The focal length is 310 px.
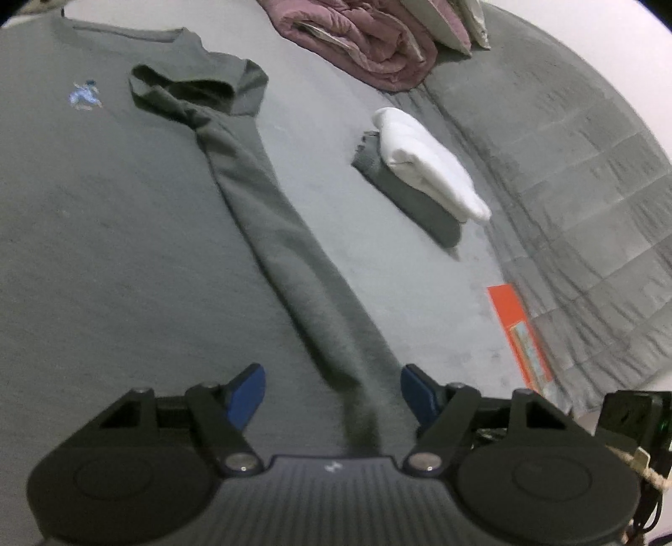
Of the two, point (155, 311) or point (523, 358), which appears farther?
point (523, 358)

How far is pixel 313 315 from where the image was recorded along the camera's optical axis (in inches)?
7.21

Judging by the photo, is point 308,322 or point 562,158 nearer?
point 308,322

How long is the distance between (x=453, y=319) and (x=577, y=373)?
44.0 cm

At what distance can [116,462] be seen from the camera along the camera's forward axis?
0.050 meters

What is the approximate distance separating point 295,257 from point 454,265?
1.041 feet

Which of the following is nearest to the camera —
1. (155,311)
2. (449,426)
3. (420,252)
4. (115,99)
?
(449,426)

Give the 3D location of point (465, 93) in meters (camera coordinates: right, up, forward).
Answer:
(0.390, 0.601, 0.727)

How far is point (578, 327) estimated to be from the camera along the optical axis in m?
0.521

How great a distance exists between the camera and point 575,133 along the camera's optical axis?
55.6cm

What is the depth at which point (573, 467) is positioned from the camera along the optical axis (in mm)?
47

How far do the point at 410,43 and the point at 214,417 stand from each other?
1.003 metres

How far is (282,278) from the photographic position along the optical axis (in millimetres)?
186

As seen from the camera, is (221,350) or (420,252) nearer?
(221,350)

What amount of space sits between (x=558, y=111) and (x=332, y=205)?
31.50 inches

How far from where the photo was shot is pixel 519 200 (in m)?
0.631

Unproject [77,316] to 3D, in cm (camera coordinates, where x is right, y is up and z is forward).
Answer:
(-10.9, -0.8, 10.2)

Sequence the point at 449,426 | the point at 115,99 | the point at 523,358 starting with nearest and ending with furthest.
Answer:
1. the point at 449,426
2. the point at 115,99
3. the point at 523,358

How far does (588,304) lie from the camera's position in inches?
20.19

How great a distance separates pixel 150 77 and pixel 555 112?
0.917 m

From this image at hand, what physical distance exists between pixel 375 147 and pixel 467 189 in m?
0.142

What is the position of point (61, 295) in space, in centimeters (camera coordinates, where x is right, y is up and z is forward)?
(-11.8, 0.1, 10.0)

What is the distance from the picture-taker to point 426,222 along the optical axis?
0.422 meters
